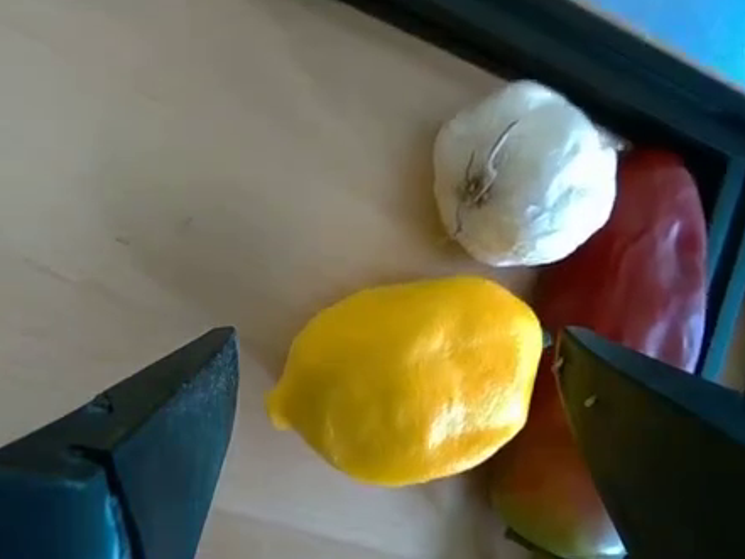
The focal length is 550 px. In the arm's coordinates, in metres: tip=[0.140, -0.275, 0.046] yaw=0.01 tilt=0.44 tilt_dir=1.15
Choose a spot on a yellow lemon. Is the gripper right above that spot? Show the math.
Yellow lemon: at (402, 390)
Spot straight below the gripper: (382, 345)
Offset right in the image ≈ 0.004 m
Offset up in the image ≈ -0.010 m
Image right, in the arm's axes = (cos(yaw), sin(yaw)) = (cos(0.01), sin(0.01)) = (1.000, 0.010)
Image up, in the arm's axes = (-sin(yaw), cos(yaw)) = (-0.010, 1.000)
Move = offset right · image right + offset up · image up = 0.004 · (1.000, 0.010) + (-0.010) · (-0.010, 1.000) = (0.004, -0.010) m
New position = tip + move = (0.140, -0.275) + (0.004, -0.010) = (0.144, -0.285) m
Length of the move = √(0.004² + (-0.010)²) = 0.011 m
Lined up (within 0.02 m)? 0.011 < 0.02, so yes
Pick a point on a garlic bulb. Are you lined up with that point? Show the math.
Garlic bulb: at (526, 161)
Spot straight below the gripper: (382, 345)
Offset right in the image ≈ 0.034 m
Offset up in the image ≈ 0.043 m
Image right, in the arm's axes = (cos(yaw), sin(yaw)) = (cos(0.01), sin(0.01)) = (1.000, 0.010)
Image up, in the arm's axes = (-sin(yaw), cos(yaw)) = (-0.010, 1.000)
Move = offset right · image right + offset up · image up = 0.034 · (1.000, 0.010) + 0.043 · (-0.010, 1.000) = (0.034, 0.043) m
New position = tip + move = (0.140, -0.275) + (0.034, 0.043) = (0.174, -0.232) m
Length of the move = √(0.034² + 0.043²) = 0.055 m
Lined up (within 0.02 m)? 0.055 ≥ 0.02, so no
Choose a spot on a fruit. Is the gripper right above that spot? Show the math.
Fruit: at (624, 289)
Spot straight below the gripper: (382, 345)
Offset right in the image ≈ 0.070 m
Offset up in the image ≈ 0.012 m
Image right, in the arm's axes = (cos(yaw), sin(yaw)) = (cos(0.01), sin(0.01)) = (1.000, 0.010)
Image up, in the arm's axes = (-sin(yaw), cos(yaw)) = (-0.010, 1.000)
Move = offset right · image right + offset up · image up = 0.070 · (1.000, 0.010) + 0.012 · (-0.010, 1.000) = (0.070, 0.013) m
New position = tip + move = (0.140, -0.275) + (0.070, 0.013) = (0.210, -0.262) m
Length of the move = √(0.070² + 0.013²) = 0.071 m
Lined up (within 0.02 m)? 0.071 ≥ 0.02, so no
